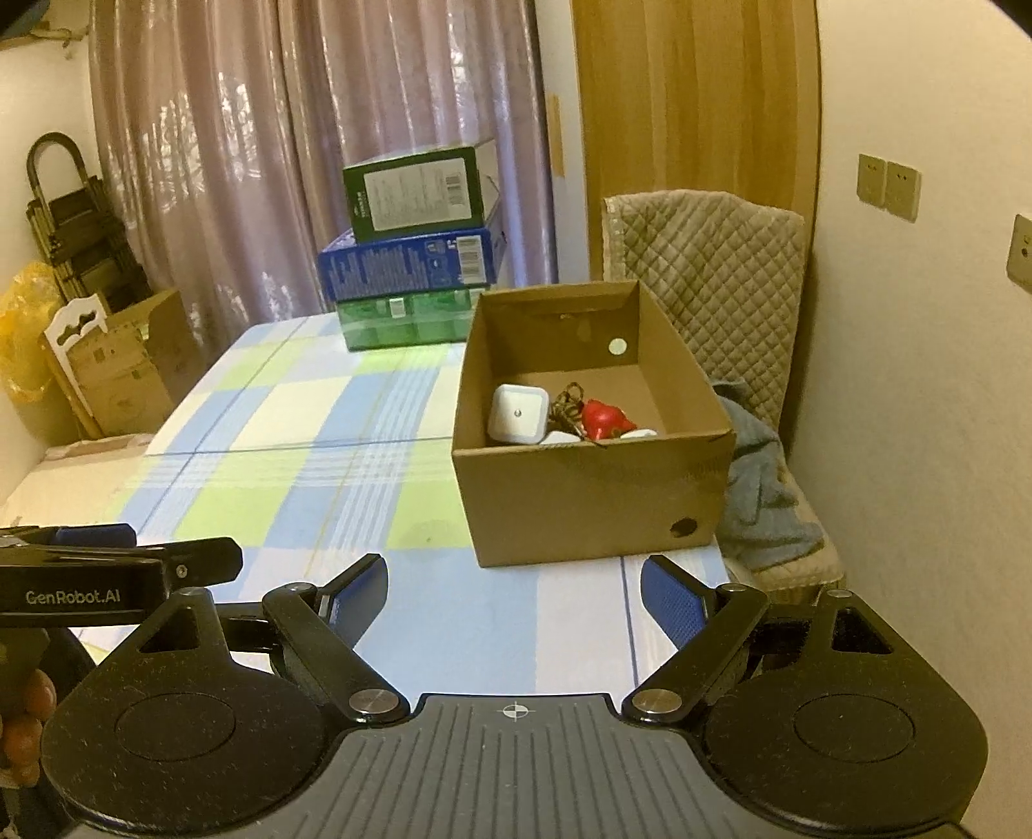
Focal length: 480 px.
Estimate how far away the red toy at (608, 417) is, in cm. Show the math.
True span ~ 4.8 cm
Endpoints: (582, 422), (624, 414)
Span in the image = sqrt((624 - 582)**2 + (422 - 414)**2) = 43 px
Distance from the camera = focal length * true span / span in the image = 480 * 4.8 / 43 = 53.6 cm
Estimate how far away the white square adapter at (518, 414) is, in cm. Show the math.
True span ~ 6.4 cm
Endpoints: (490, 413), (547, 417)
Span in the image = sqrt((547 - 490)**2 + (417 - 413)**2) = 57 px
Distance from the camera = focal length * true span / span in the image = 480 * 6.4 / 57 = 53.9 cm
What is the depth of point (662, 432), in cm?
54.1
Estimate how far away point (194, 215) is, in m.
1.483
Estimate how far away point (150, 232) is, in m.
1.505
